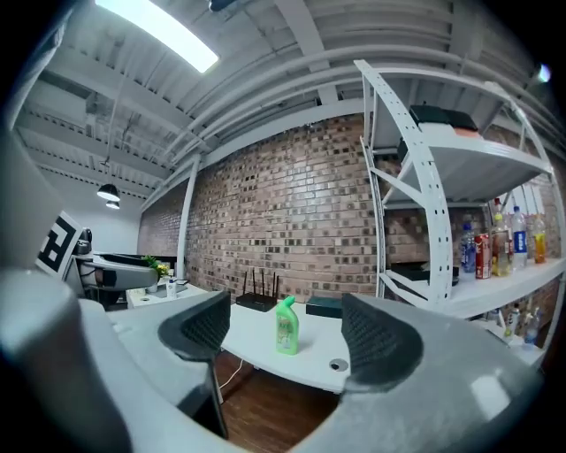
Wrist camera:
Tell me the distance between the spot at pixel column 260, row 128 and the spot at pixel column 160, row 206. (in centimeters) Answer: About 304.5 cm apart.
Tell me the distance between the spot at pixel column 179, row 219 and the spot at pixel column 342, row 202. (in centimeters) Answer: About 239.7 cm apart.
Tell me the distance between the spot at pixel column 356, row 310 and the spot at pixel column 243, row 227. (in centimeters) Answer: About 124.3 cm apart.
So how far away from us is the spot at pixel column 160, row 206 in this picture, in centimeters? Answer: Depth: 255.0 cm.
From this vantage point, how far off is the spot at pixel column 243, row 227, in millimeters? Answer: Estimated at 1233 mm.
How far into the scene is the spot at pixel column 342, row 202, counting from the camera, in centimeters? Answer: The depth is 89.1 cm.
